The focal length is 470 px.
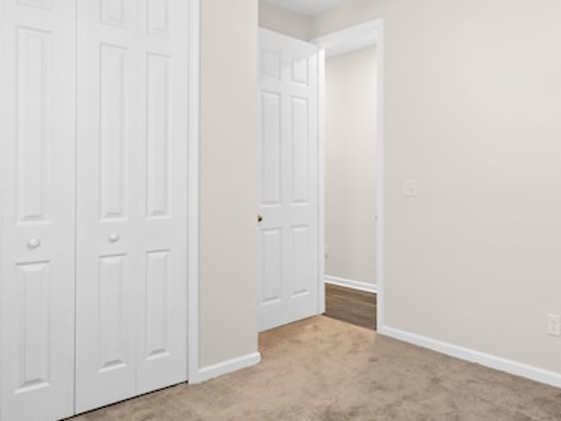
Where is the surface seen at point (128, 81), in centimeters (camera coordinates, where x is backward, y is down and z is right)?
(-259, -68, -77)

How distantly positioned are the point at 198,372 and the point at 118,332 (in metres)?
0.52

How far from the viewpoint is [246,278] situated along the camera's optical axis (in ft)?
10.1

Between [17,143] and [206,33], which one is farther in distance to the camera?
[206,33]

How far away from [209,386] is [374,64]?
3443mm

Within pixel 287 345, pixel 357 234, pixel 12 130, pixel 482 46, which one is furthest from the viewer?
pixel 357 234

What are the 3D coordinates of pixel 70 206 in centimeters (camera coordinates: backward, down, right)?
(-246, -3, -98)

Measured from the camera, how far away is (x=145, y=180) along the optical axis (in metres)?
2.67

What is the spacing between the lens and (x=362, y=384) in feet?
8.80

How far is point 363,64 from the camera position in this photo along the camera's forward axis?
4859 millimetres

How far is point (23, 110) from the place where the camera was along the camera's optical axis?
7.64ft

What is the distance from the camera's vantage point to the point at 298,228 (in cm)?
402

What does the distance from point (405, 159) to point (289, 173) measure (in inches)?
40.6

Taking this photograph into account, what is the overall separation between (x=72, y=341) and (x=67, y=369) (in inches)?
5.2

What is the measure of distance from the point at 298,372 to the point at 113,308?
110 centimetres

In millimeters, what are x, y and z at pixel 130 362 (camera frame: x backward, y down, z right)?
(-2676, 784, -758)

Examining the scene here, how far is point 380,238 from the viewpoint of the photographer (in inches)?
139

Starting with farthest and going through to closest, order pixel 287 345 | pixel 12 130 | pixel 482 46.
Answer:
pixel 287 345, pixel 482 46, pixel 12 130

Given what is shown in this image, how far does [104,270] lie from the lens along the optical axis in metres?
2.58

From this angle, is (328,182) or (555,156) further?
(328,182)

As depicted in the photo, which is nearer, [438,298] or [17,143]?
[17,143]

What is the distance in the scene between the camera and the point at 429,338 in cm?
321

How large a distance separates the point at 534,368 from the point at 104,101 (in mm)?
2766
